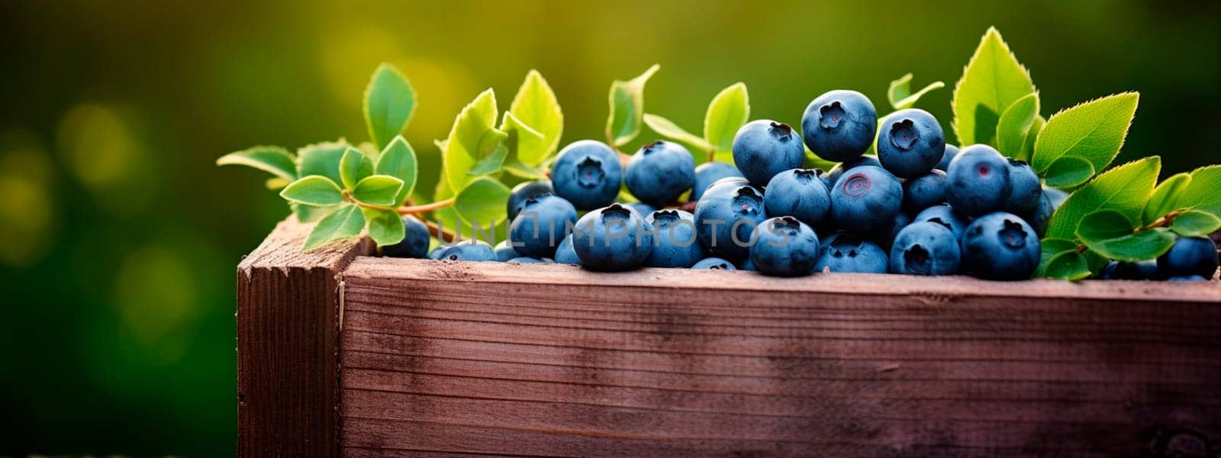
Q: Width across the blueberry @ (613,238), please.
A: about 1.6 centimetres
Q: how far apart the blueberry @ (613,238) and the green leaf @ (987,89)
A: about 9.6 centimetres
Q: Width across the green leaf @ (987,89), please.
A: about 1.4 centimetres
